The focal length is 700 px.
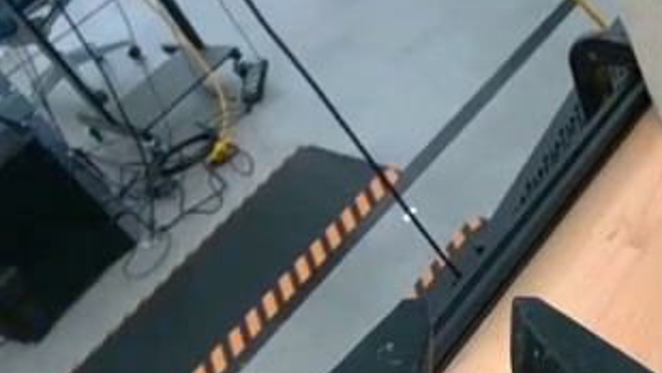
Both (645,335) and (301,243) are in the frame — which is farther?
(301,243)

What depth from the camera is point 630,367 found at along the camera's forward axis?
7.4 cm

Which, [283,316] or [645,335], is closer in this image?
[645,335]

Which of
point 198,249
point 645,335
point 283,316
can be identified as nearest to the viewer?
point 645,335

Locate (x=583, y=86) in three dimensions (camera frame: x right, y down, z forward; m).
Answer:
(0.201, -0.080, 0.534)

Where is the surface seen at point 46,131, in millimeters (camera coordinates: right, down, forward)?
(-870, -167, 2268)

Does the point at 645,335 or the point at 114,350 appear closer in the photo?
the point at 645,335

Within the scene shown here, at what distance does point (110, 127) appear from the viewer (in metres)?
2.883

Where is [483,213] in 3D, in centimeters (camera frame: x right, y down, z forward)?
(38.6, 6.7, 171.9)

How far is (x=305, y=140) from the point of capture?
2400mm

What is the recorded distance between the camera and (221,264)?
2.089 metres

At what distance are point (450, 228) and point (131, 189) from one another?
52.73 inches

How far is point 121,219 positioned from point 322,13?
4.221 ft

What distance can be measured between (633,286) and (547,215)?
0.242 ft

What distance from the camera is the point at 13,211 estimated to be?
217.2 centimetres

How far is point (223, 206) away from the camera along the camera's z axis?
92.11 inches

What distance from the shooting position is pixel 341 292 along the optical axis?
1752mm

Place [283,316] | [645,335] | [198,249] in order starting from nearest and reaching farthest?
[645,335] → [283,316] → [198,249]

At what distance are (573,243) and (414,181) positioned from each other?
154.0 cm

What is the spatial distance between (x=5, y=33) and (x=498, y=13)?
1743 mm

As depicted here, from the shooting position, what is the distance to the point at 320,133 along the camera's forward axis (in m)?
2.391

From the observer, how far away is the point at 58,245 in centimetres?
227.3

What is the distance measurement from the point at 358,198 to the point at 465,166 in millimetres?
325
